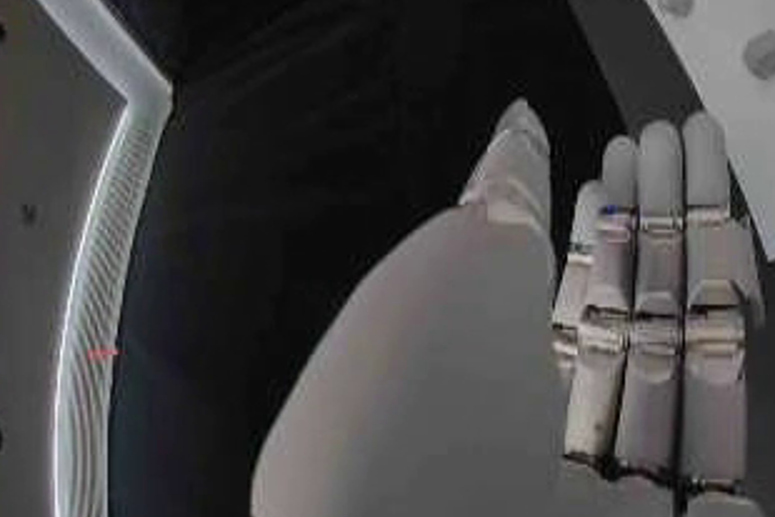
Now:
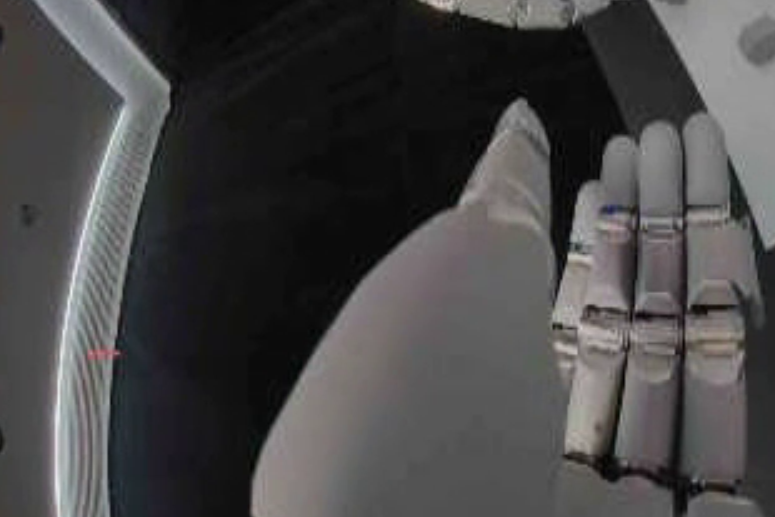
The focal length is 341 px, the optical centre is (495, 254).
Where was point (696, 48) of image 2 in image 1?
[699, 59]
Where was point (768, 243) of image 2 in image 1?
[770, 255]
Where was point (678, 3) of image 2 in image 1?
[682, 15]
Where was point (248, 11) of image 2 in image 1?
[249, 12]
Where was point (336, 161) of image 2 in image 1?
[336, 164]
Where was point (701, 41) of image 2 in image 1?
[704, 52]
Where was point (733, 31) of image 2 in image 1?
[737, 44]
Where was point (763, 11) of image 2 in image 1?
[768, 26]
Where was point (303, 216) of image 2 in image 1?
[303, 219]
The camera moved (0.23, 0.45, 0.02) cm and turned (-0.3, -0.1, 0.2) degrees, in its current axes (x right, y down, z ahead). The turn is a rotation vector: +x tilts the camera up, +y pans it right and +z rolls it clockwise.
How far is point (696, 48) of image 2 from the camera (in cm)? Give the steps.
In image 1: (699, 59)
Lens distortion: too large to triangulate
Depth: about 20.5 cm
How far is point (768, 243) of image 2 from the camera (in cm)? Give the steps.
In image 1: (770, 255)
Lens distortion: too large to triangulate
Depth: about 17.9 cm
